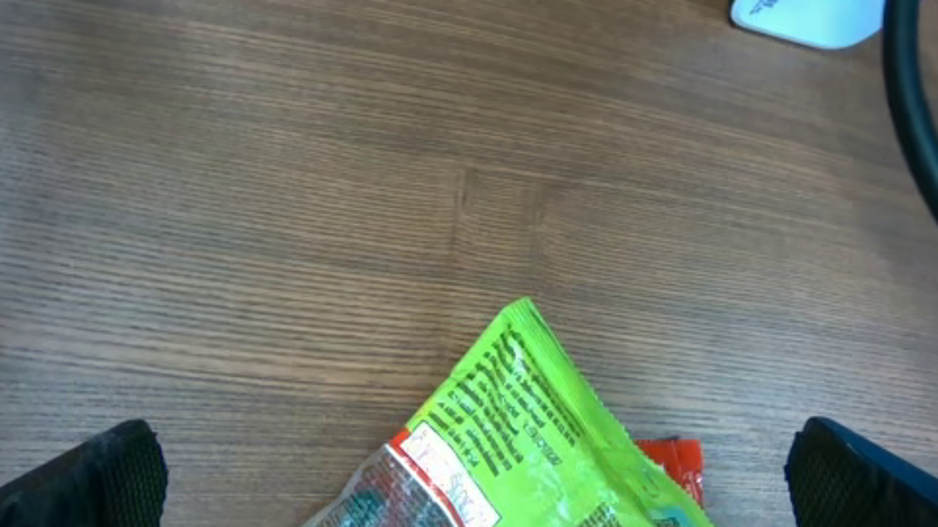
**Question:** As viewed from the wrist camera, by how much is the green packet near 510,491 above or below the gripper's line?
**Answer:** About 11.1cm down.

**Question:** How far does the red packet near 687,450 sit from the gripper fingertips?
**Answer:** About 20.8cm.

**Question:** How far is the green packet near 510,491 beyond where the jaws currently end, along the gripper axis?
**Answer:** Around 9.1cm forward.

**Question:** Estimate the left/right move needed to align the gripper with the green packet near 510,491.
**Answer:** 1.1cm to the right to line up with the green packet near 510,491.

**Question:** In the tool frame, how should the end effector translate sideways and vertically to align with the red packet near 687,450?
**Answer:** To center the red packet near 687,450 on the tool axis, the gripper moves 9.0cm to the right and 13.3cm down.

